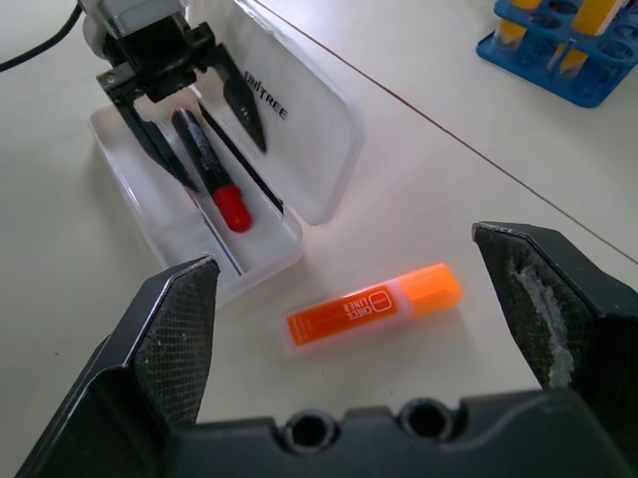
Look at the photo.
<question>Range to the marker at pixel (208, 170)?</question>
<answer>Around 272 millimetres</answer>
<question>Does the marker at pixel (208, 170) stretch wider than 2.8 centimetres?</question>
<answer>No</answer>
